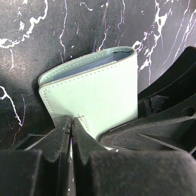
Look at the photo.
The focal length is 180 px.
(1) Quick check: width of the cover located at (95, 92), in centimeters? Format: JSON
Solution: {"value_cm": 7.2}
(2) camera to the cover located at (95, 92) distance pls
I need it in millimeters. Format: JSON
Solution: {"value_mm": 134}
